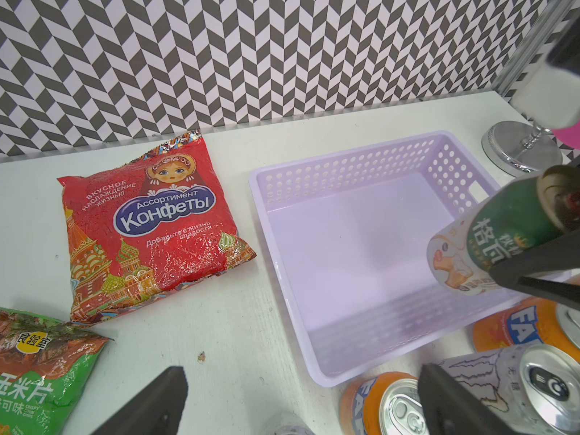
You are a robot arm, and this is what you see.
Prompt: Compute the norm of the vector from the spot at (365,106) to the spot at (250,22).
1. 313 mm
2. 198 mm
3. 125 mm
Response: 1

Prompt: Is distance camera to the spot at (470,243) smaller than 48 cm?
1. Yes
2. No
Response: 1

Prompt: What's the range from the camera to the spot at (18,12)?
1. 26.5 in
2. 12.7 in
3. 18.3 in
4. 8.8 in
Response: 2

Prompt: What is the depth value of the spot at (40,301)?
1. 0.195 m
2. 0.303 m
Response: 2

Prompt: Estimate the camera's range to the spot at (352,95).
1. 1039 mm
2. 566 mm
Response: 2

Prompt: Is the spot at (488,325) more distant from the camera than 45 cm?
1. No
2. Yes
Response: 1

